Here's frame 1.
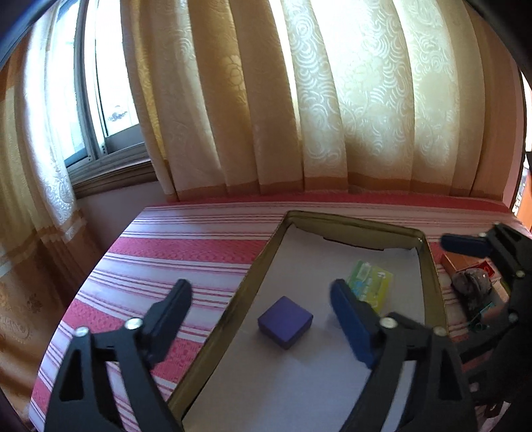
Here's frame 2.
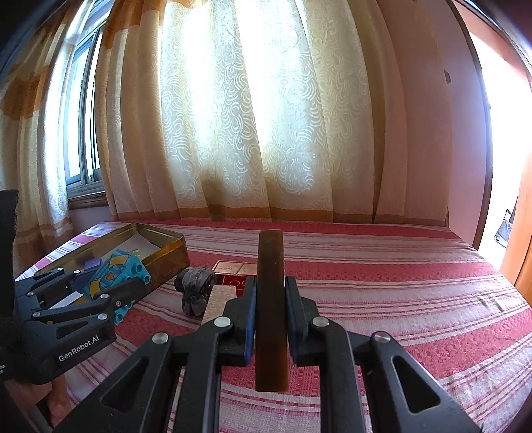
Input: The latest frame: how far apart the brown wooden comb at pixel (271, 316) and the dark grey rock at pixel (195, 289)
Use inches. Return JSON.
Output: {"value_in": 5.7}
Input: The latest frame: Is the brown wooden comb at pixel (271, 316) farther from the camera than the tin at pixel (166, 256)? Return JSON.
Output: {"value": false}
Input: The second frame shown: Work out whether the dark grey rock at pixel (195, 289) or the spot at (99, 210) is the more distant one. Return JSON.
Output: {"value": "spot at (99, 210)"}
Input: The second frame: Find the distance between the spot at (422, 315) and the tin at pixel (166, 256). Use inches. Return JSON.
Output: {"value_in": 14.5}
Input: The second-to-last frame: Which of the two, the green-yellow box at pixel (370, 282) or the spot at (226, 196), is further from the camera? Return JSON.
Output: {"value": "spot at (226, 196)"}
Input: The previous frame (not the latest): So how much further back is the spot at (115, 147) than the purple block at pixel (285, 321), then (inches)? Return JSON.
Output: {"value_in": 14.6}
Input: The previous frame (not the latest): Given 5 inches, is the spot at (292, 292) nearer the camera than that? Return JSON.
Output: {"value": false}
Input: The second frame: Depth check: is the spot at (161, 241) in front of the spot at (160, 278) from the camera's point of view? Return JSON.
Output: {"value": false}
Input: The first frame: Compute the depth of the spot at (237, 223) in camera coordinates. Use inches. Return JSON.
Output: {"value_in": 14.0}
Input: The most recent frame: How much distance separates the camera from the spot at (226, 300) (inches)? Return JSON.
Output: {"value_in": 7.6}
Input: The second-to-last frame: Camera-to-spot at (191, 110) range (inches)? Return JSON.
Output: {"value_in": 12.2}
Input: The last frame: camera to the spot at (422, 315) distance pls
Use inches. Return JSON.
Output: {"value_in": 7.4}
